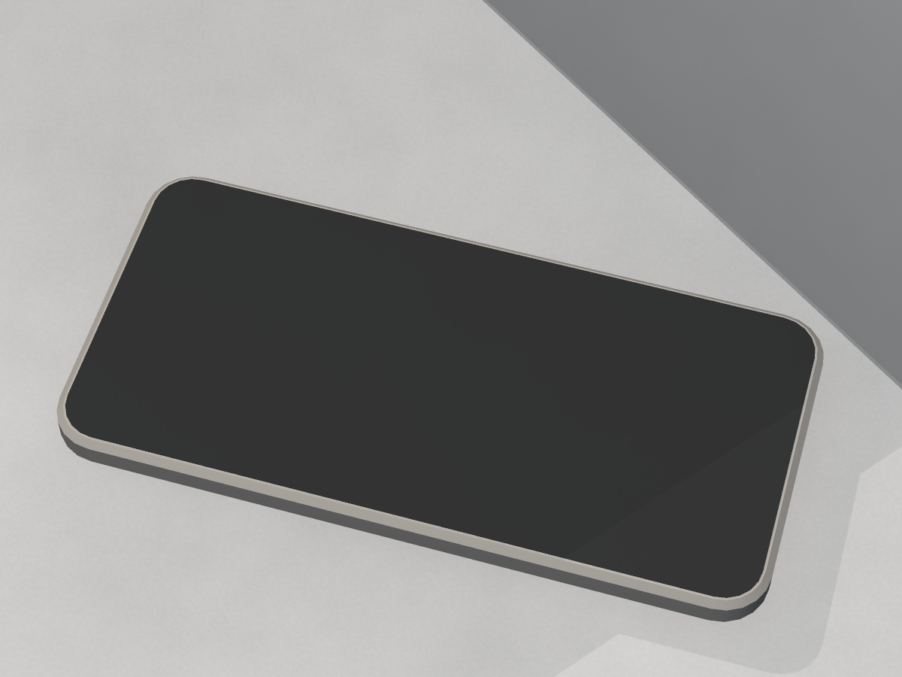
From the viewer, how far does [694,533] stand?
1.562 ft

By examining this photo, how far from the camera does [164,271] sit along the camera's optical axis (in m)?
0.511

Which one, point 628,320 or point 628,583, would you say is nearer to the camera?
point 628,583

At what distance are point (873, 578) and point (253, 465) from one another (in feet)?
0.422

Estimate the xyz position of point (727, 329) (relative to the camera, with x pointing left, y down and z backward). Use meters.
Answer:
(-0.059, -0.002, -0.504)

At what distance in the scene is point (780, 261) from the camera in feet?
3.457

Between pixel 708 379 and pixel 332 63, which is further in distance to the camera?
pixel 332 63

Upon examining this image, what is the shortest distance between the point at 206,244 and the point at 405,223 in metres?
0.046

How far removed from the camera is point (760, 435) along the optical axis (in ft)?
1.605

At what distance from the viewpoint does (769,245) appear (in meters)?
1.054

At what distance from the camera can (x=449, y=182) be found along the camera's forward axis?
1.758 ft

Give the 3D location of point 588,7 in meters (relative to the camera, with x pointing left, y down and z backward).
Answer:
(-0.062, -0.150, -1.071)

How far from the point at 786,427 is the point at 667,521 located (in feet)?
0.113

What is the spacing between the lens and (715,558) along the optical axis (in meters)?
0.473

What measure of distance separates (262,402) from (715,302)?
0.100 meters

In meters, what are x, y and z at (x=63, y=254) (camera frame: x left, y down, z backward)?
(0.086, -0.019, -0.524)

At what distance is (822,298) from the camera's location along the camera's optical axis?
1041mm

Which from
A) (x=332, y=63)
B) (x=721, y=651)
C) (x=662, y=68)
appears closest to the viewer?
(x=721, y=651)

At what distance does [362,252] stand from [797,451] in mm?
104

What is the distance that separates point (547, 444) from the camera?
488 mm

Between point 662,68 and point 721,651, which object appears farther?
point 662,68

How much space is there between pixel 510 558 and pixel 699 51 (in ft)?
1.873

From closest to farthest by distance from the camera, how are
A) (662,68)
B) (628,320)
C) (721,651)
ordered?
(721,651), (628,320), (662,68)
